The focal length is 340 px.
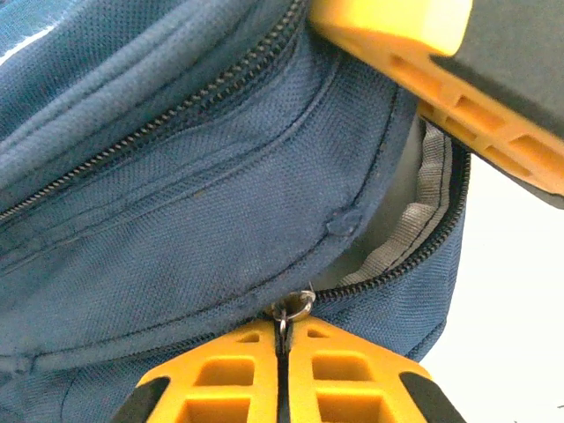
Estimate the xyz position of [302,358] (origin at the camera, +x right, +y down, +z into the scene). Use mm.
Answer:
(5, 30, 69)

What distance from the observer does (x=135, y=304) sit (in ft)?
0.304

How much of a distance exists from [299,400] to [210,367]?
2.2 cm

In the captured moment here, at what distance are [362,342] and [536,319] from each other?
9.77 inches

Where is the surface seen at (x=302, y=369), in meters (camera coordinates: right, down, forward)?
(0.005, 0.031, 0.065)

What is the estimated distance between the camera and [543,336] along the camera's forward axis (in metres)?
0.247

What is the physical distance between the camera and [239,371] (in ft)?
0.237

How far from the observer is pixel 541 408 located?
0.237 m

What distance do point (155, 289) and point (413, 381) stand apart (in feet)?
0.214

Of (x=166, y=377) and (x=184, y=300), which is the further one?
(x=184, y=300)

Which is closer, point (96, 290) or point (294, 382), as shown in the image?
point (294, 382)

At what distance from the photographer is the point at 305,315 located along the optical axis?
0.089 meters

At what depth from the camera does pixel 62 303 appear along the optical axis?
9.6 centimetres

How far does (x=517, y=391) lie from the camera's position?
23.8 cm

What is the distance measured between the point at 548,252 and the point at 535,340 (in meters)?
0.066

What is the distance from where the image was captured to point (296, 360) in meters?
0.069
